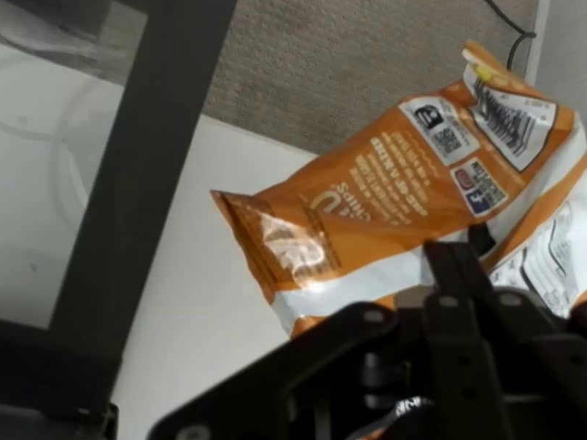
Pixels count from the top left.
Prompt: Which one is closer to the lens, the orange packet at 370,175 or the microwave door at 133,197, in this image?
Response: orange packet

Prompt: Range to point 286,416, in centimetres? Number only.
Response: 9.4

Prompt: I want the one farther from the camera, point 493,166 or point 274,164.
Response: point 274,164

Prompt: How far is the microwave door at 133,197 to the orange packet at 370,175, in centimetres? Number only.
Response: 9.2

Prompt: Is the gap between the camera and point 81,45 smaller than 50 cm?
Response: Yes.

